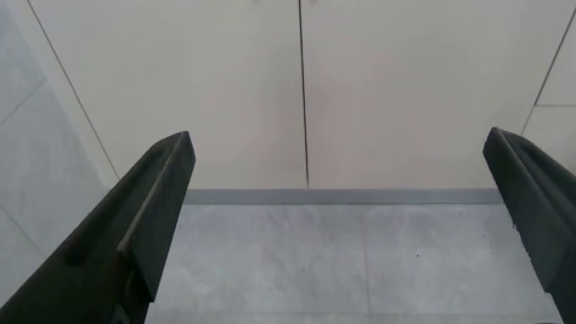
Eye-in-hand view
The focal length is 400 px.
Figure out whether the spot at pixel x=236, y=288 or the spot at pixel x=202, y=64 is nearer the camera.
Between the spot at pixel x=202, y=64 and the spot at pixel x=236, y=288, the one closer to the camera is the spot at pixel x=202, y=64.
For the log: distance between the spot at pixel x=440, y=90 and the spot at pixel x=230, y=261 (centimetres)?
The actual distance between the spot at pixel x=440, y=90 and the spot at pixel x=230, y=261 is close to 57 centimeters.
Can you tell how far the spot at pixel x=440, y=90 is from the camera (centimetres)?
The distance between the lens and the spot at pixel x=440, y=90 is 67 centimeters.
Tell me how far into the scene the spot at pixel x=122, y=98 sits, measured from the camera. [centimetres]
The spot at pixel x=122, y=98 appears at a camera distance of 73 centimeters.
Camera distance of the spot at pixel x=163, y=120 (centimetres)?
The photo places the spot at pixel x=163, y=120 at a depth of 76 centimeters.
